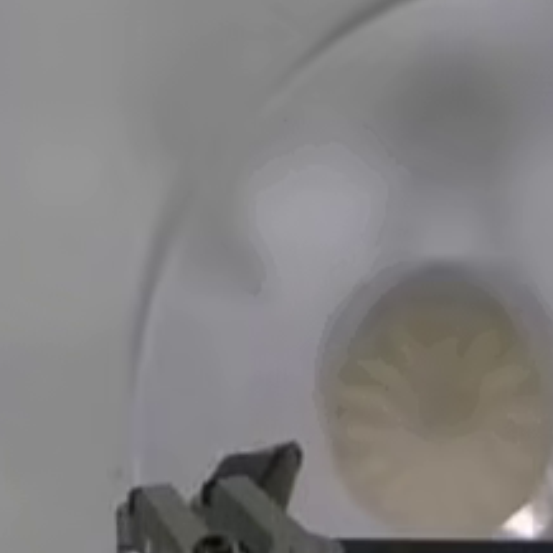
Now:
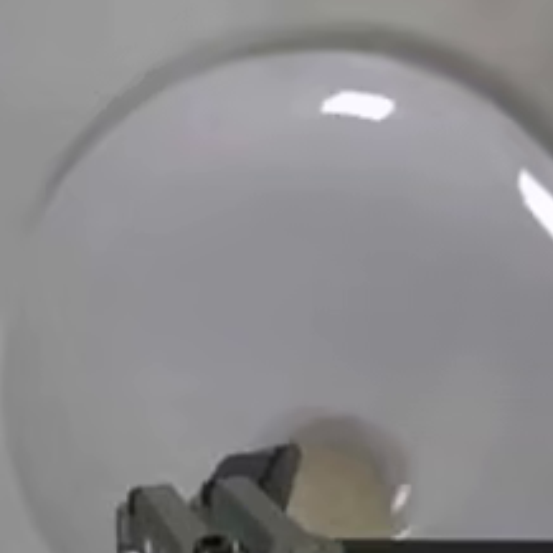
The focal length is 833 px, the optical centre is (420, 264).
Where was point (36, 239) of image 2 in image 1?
[150, 363]
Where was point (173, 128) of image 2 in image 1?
[284, 155]
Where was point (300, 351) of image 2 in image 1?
[538, 401]
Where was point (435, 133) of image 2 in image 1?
out of view
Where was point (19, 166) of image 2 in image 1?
[96, 273]
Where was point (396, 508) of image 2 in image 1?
out of view
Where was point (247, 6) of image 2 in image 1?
out of view
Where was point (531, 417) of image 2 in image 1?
out of view
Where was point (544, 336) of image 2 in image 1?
out of view
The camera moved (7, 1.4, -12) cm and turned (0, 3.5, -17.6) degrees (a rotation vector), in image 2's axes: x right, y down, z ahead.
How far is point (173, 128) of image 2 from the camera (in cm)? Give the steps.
Match in image 1: (284, 155)
Lens distortion: small
Without the rotation = (284, 155) rotated by (0, -3.5, 17.6) degrees = (272, 110)
Shift in x = 272 − 173 = 99 px
Pixels from centre = 272 − 420 = -148 px
Depth = (focal length × move right − pixels from centre × move ahead) / shift = (833 × 7 − (-148) × (-12)) / 99 = (5831 − 1776) / 99 = 4055 / 99 = 41.0 cm
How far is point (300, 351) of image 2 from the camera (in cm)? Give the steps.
Match in image 1: (538, 401)
Lens distortion: small
Without the rotation = (538, 401) rotated by (0, -3.5, 17.6) degrees = (441, 422)
Shift in x = 441 − 300 = 141 px
Pixels from centre = 441 − 420 = 21 px
Depth = (focal length × move right − pixels from centre × move ahead) / shift = (833 × 7 − 21 × (-12)) / 141 = (5831 − (-252)) / 141 = 6083 / 141 = 43.1 cm
